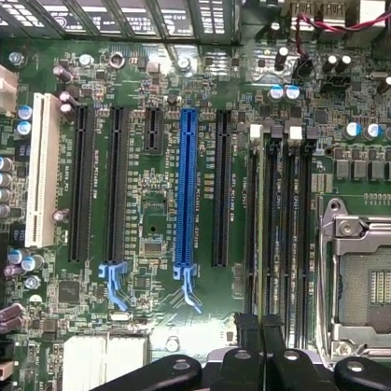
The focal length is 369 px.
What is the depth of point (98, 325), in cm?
21.0
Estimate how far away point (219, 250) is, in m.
0.21
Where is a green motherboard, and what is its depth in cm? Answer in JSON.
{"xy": [157, 222], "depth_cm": 21.3}
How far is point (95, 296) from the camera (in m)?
0.21
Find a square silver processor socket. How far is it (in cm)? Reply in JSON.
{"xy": [382, 283], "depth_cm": 21.2}
